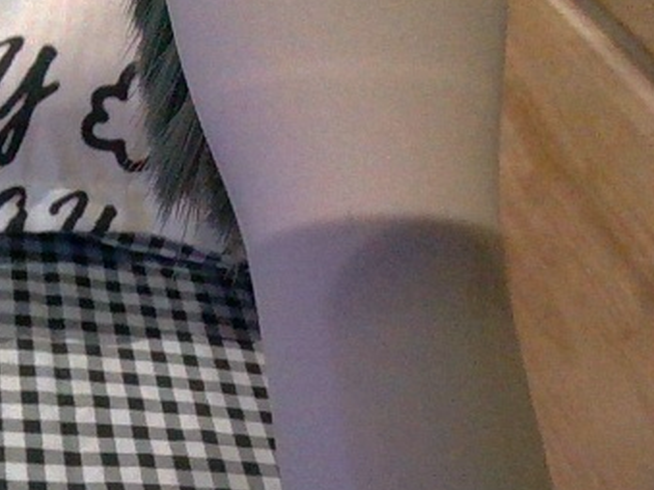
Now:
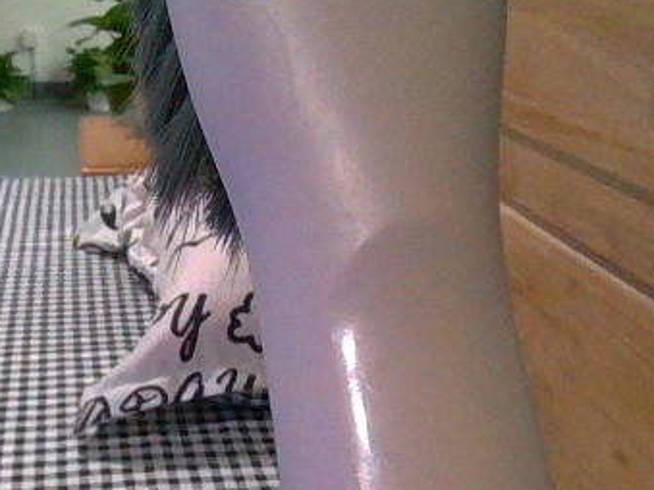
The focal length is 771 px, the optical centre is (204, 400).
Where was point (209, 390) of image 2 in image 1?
[35, 223]
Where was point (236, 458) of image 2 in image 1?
[63, 333]
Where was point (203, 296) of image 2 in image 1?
[50, 50]
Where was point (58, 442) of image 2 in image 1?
out of view
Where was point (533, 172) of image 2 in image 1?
out of view
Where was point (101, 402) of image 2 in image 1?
out of view
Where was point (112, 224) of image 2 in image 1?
out of view
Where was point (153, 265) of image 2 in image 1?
out of view
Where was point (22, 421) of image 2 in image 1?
out of view
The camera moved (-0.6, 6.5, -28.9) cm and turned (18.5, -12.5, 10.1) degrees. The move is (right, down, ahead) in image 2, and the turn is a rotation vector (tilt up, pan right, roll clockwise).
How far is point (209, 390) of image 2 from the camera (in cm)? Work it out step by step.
Match in image 1: (35, 223)
Lens distortion: small
Corrected for the turn = (35, 223) rotated by (-18.5, 12.5, -10.1) degrees = (202, 493)
Disparity in y = 493 − 390 = 103 px
Pixels from centre = 493 − 400 = 93 px
Depth = (focal length × move down − pixels from centre × move ahead) ÷ disparity = (771 × 6.5 − 93 × (-28.9)) ÷ 103 = (5011.5 − (-2687.7)) ÷ 103 = 7699.2 ÷ 103 = 74.7 cm
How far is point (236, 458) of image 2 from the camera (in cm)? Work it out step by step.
Match in image 1: (63, 333)
Lens distortion: small
Corrected for the turn = (63, 333) rotated by (-18.5, 12.5, -10.1) degrees = (245, 596)
Disparity in y = 596 − 458 = 138 px
Pixels from centre = 596 − 400 = 196 px
Depth = (focal length × move down − pixels from centre × move ahead) ÷ disparity = (771 × 6.5 − 196 × (-28.9)) ÷ 138 = (5011.5 − (-5664.4)) ÷ 138 = 10675.9 ÷ 138 = 77.4 cm
